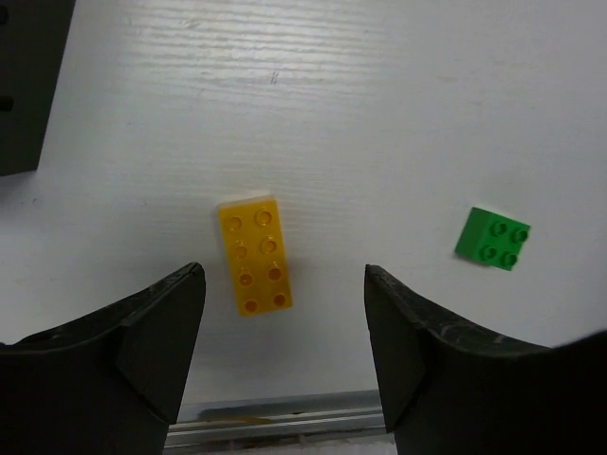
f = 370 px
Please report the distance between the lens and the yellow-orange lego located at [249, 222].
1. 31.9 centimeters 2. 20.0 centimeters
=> 2
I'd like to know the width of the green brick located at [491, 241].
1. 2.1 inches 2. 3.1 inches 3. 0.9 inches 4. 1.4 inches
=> 4
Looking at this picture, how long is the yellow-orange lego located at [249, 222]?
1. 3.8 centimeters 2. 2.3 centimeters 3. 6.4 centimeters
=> 3
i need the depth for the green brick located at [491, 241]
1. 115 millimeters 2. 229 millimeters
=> 2
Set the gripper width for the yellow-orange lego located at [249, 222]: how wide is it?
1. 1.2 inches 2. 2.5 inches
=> 1
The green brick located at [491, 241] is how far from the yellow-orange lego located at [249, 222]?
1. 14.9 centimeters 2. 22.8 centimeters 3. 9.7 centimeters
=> 1
